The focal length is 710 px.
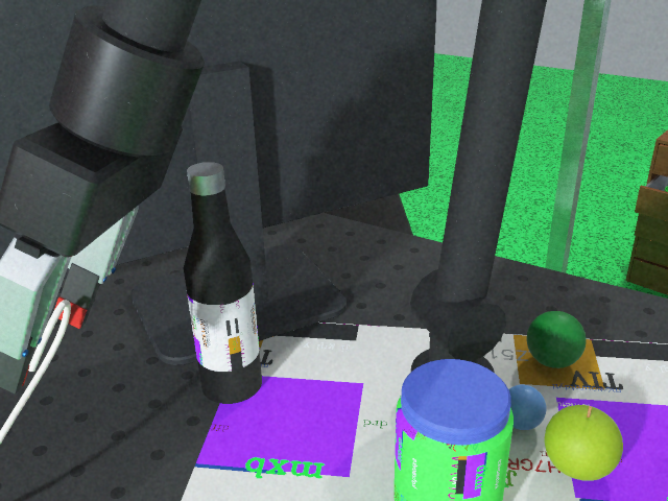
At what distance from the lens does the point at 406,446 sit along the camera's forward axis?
20.13 inches

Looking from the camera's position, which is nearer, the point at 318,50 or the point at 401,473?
the point at 401,473

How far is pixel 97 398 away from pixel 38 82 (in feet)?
0.988

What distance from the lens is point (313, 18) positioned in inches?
28.12

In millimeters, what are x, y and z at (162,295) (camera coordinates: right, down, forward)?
(-201, 53, 828)

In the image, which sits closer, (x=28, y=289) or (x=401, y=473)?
(x=28, y=289)

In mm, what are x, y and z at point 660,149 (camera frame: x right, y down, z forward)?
(1023, -316, 2222)

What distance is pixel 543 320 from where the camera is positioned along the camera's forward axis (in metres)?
0.695

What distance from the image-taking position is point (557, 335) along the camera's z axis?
68.1 cm

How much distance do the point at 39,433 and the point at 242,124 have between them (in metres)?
0.348

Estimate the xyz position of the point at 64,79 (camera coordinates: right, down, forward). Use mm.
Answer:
(-143, -91, 376)

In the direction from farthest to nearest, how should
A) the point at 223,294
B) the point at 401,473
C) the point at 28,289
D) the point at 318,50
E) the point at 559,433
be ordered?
the point at 318,50 > the point at 223,294 > the point at 559,433 > the point at 401,473 > the point at 28,289

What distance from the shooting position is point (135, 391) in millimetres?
699

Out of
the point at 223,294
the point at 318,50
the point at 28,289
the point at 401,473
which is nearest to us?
the point at 28,289

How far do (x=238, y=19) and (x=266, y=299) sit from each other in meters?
0.307

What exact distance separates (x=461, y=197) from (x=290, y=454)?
0.878 feet

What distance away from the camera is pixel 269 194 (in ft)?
2.566

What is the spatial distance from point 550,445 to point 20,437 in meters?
0.469

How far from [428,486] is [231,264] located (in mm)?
245

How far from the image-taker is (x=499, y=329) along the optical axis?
61.6 cm

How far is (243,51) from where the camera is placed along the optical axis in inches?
27.40

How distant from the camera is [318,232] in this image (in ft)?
3.193
